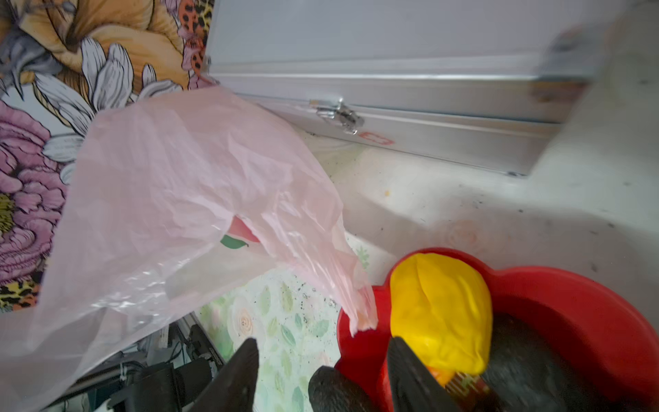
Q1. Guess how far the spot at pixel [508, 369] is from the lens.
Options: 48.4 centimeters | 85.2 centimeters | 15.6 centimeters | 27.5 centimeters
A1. 15.6 centimeters

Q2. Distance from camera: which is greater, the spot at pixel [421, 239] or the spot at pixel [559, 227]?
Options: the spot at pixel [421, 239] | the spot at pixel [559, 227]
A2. the spot at pixel [421, 239]

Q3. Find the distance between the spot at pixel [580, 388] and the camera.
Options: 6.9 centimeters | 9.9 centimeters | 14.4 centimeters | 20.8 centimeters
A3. 14.4 centimeters

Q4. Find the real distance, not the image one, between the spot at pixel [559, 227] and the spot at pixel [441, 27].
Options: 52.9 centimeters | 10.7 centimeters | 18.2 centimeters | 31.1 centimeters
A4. 18.2 centimeters

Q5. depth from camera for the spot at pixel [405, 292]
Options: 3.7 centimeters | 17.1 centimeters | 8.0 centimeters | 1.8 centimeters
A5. 17.1 centimeters

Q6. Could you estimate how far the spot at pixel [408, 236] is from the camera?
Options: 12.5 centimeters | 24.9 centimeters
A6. 24.9 centimeters

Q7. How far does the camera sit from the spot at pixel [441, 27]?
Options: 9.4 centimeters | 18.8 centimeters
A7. 9.4 centimeters

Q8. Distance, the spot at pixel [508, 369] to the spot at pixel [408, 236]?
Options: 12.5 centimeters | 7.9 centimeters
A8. 12.5 centimeters

